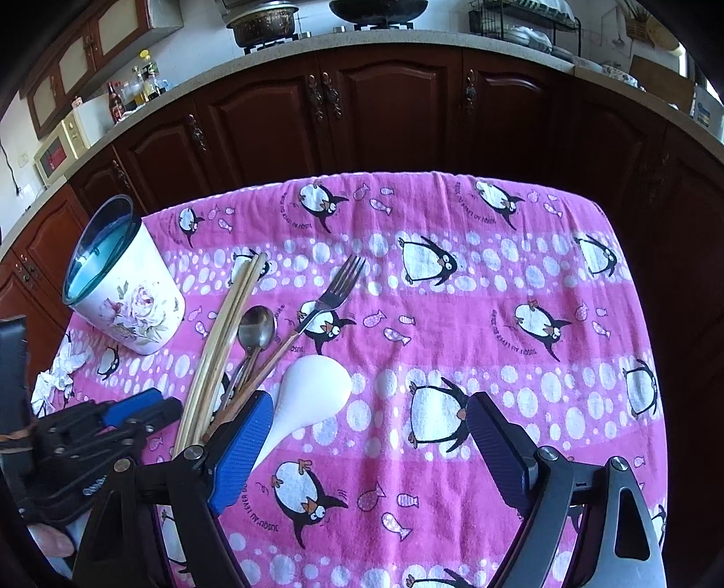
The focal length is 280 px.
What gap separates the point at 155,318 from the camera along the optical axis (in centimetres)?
22.1

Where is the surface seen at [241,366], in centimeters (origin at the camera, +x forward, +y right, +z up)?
(21.9, -10.5, -3.8)

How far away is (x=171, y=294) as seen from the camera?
0.244 meters

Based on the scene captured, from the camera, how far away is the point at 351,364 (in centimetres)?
21.0

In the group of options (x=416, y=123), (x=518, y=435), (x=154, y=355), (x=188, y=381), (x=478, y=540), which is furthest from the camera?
(x=416, y=123)

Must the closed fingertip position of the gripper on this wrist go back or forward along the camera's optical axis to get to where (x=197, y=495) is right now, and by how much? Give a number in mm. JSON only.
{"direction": "back", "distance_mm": 77}

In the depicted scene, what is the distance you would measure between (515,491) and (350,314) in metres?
0.191

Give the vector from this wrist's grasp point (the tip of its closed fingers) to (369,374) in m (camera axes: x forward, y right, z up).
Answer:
(0.073, 0.002, -0.002)

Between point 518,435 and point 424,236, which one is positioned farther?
point 424,236

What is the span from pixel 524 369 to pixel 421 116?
0.788 meters

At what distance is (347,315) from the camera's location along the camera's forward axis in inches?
9.35

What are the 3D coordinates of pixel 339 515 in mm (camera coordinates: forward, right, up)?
(144, -16, -122)

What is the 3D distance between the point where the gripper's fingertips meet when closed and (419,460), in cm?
7.0

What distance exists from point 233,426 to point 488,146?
97.2cm

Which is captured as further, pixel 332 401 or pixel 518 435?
pixel 332 401

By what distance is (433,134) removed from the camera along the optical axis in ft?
2.274

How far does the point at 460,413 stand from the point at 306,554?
0.464 ft

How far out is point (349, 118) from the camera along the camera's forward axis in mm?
655

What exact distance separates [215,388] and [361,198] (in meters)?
0.230

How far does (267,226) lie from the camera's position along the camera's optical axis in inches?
11.39

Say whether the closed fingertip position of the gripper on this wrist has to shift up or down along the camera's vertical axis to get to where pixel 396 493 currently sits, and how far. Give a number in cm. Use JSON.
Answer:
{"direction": "down", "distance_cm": 7.0}

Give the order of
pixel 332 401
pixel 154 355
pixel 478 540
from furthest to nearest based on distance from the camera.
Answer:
pixel 154 355 > pixel 332 401 > pixel 478 540

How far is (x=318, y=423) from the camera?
18.5 centimetres

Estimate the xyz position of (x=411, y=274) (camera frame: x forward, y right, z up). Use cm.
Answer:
(25.3, 4.3, 4.4)

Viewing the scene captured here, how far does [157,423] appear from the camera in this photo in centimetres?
14.4

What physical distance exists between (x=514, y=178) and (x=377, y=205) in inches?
32.81

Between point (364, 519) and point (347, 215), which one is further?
point (347, 215)
